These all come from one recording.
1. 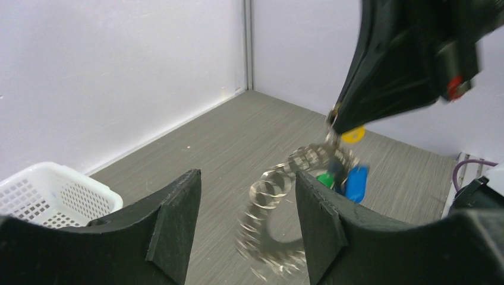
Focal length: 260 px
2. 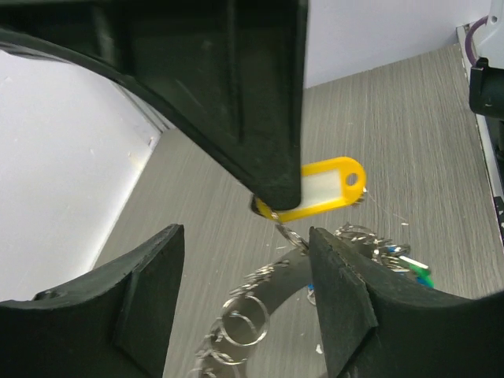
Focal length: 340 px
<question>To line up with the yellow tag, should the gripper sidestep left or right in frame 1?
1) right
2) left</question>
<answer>1</answer>
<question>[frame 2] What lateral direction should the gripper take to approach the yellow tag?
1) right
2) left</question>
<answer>1</answer>
